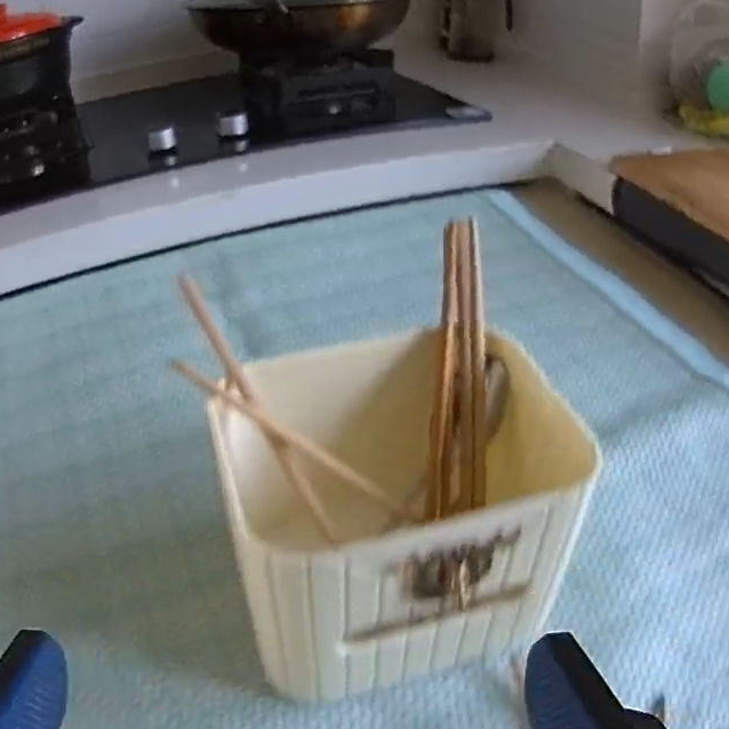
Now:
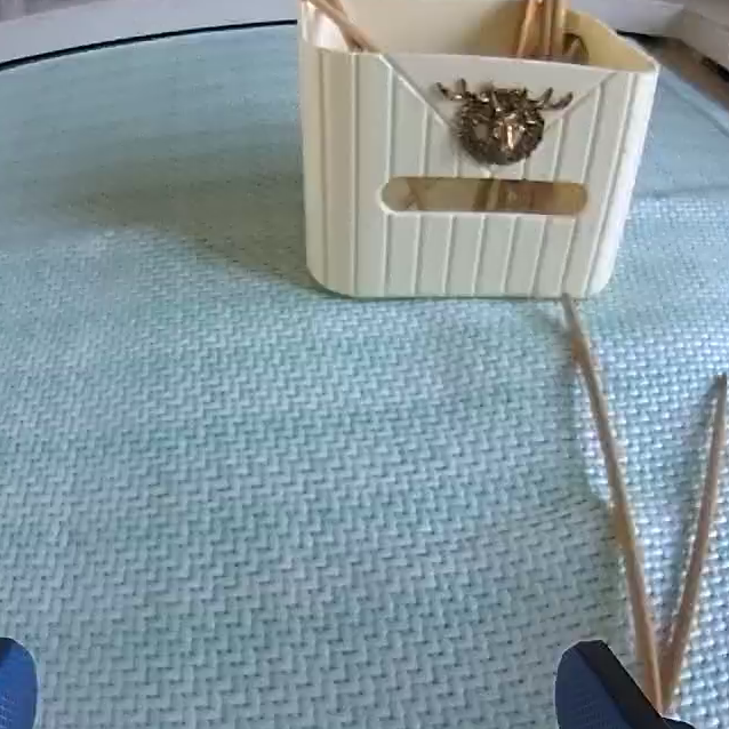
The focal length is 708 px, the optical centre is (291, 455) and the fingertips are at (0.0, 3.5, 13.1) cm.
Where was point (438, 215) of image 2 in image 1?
[391, 641]
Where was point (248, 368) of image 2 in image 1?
out of view
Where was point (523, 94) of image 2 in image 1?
[473, 545]
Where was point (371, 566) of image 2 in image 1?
out of view
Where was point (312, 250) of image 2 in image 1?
[268, 661]
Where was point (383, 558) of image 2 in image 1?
out of view
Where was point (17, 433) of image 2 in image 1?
out of view
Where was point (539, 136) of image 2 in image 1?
[488, 569]
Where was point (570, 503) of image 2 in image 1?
out of view
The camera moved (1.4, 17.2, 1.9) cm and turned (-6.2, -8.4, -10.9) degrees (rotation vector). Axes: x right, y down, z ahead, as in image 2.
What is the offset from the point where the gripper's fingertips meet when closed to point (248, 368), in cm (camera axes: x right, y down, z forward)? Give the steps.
Match in image 1: out of view, so can't triangulate
Depth by eye ≈ 31.0 cm
Right of the camera = (x - centre x) * depth / focal length = (248 - 291) * 31.0 / 708 = -1.9 cm
Down from the camera = (y - centre y) * depth / focal length = (368 - 455) * 31.0 / 708 = -3.8 cm
Offset = (right, down, depth) - fingertips = (-1.9, -3.8, 31.0) - (0.0, 3.5, 13.1) = (-1.9, -7.3, 17.9) cm
Between the fingers? no
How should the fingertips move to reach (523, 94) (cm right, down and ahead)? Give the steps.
Match in image 1: (473, 545)
Lens distortion: too large to triangulate
Depth by eye ≈ 25.1 cm
Right of the camera ≈ 9.5 cm
Down from the camera ≈ -14.8 cm
Offset = (right, down, depth) - fingertips = (9.5, -14.8, 25.1) - (0.0, 3.5, 13.1) = (9.5, -18.3, 12.0) cm
Between the fingers? no
